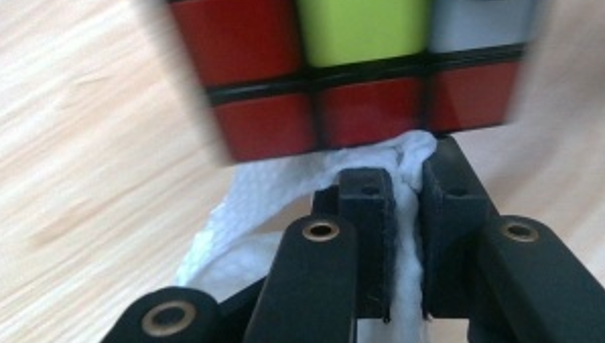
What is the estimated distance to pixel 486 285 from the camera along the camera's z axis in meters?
0.069

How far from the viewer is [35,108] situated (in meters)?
0.198

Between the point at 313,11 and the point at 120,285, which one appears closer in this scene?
the point at 313,11

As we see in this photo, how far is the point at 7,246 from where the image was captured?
0.162 m

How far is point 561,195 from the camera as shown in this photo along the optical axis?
0.414ft

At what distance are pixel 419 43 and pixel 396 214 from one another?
33 millimetres

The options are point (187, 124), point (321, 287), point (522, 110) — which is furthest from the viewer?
point (187, 124)

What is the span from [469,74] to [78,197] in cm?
14.7

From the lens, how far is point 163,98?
0.185 metres

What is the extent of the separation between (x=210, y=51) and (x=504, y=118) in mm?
54

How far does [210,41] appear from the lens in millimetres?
63

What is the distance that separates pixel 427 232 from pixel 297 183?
47 millimetres

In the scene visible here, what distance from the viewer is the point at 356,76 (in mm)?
69

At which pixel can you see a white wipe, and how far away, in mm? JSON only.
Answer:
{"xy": [264, 214], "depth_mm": 127}

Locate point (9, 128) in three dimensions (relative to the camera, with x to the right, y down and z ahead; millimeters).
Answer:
(-120, -18, 195)

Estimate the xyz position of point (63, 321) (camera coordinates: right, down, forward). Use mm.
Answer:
(-71, 45, 143)

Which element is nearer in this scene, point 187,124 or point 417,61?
point 417,61

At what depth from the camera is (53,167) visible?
0.581 feet
